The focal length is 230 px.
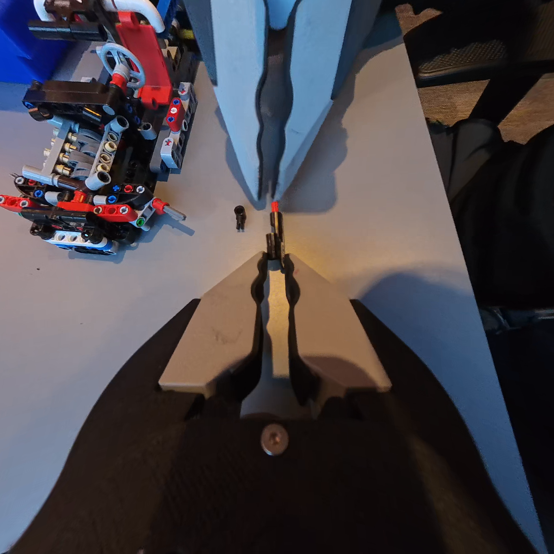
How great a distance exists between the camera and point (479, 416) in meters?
0.131

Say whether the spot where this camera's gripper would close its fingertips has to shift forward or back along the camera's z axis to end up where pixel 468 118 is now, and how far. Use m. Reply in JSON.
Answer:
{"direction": "forward", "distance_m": 0.130}

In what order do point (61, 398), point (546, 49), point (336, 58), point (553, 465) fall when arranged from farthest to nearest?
point (546, 49) > point (553, 465) > point (61, 398) > point (336, 58)

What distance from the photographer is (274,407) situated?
0.445ft

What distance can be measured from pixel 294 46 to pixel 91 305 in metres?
0.189

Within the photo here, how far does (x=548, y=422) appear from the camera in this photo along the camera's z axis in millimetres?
194

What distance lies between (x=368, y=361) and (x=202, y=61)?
0.899ft

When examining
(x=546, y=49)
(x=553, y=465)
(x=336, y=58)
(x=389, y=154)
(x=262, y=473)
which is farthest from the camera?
(x=546, y=49)

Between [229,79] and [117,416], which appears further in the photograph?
[229,79]

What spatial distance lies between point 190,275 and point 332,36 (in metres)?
0.150

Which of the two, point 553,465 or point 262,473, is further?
point 553,465

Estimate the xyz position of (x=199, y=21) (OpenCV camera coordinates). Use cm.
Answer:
(-3.6, -11.7, 10.7)

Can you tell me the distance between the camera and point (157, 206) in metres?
0.152

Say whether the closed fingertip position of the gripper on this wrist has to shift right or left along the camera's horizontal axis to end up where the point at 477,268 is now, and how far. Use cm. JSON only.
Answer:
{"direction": "right", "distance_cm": 17.8}

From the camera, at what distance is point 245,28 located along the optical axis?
0.108 m

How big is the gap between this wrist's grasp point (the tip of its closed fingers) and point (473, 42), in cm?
31.8

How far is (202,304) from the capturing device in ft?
0.302

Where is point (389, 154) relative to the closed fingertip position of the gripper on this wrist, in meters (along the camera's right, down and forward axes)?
(0.087, -0.080, 0.027)

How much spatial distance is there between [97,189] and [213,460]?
170 millimetres

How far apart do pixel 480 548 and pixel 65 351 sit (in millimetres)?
199

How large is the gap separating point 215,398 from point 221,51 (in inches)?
5.91

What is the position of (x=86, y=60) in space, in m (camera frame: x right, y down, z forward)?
(-0.175, -0.199, 0.214)

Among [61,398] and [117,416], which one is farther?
[61,398]

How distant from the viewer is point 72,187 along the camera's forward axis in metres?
0.144

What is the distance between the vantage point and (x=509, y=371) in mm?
197

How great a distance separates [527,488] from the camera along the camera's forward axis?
0.398ft

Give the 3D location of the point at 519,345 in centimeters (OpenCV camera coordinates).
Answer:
(19.1, 5.4, 18.3)
